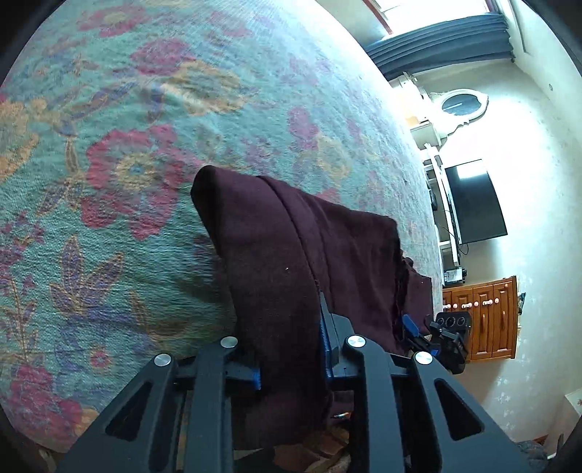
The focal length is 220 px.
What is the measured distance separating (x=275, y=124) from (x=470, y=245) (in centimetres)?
233.1

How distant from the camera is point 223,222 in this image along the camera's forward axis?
0.310 feet

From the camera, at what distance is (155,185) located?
0.096 m

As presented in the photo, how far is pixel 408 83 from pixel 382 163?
2.936m

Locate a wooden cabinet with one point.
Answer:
(483, 316)

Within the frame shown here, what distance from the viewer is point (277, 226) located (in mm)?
106

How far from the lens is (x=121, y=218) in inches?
3.16

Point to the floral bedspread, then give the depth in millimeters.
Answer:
[127, 145], 83 millimeters

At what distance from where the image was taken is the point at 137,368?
0.238ft

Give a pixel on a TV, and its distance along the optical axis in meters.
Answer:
(473, 200), 1.572 meters

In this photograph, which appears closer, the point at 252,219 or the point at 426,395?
the point at 426,395

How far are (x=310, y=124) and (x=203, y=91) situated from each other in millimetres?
125

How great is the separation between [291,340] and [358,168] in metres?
0.262

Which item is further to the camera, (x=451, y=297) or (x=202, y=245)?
(x=451, y=297)

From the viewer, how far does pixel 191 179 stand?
0.112m

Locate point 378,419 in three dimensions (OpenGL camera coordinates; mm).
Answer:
(23, -47, -42)

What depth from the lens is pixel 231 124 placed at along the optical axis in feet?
0.449

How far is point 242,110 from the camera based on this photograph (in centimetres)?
14.7

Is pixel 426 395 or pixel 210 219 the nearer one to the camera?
pixel 426 395

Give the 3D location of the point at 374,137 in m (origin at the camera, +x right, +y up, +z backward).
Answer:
(0.169, 0.217, -0.401)
